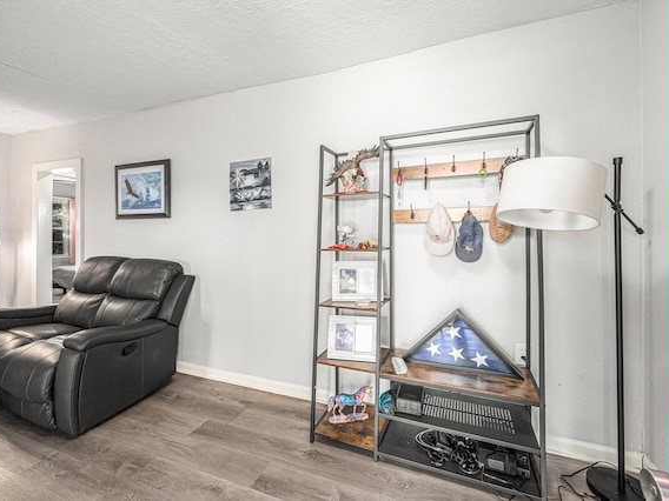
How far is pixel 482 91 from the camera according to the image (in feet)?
6.07

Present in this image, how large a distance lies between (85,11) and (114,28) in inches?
6.2

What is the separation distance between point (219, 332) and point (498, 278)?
220 cm

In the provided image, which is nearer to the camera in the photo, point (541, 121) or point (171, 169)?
point (541, 121)

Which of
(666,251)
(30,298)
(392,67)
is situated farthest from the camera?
(30,298)

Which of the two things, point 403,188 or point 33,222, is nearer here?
point 403,188

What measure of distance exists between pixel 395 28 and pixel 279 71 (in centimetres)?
90

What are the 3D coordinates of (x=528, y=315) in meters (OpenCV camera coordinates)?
(1.07, 0.36, 1.67)

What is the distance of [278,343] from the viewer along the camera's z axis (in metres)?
2.43

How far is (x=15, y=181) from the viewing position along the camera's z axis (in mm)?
3887

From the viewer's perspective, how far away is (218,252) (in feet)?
8.79

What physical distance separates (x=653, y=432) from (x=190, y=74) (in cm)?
359

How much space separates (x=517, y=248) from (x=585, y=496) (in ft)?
3.98

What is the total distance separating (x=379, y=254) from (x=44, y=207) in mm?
4327

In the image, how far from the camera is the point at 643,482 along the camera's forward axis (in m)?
0.36

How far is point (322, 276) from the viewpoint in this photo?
2.29 m

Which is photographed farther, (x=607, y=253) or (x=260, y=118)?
(x=260, y=118)

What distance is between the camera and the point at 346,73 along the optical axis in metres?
2.21

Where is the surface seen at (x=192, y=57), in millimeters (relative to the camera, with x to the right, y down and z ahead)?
(-983, -1346, 2165)

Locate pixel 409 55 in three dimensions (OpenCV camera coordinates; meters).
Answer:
(0.50, -1.29, 2.03)

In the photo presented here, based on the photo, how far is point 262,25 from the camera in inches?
71.8

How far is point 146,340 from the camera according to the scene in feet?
7.30

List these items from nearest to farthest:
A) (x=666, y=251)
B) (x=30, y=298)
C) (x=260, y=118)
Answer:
1. (x=666, y=251)
2. (x=260, y=118)
3. (x=30, y=298)
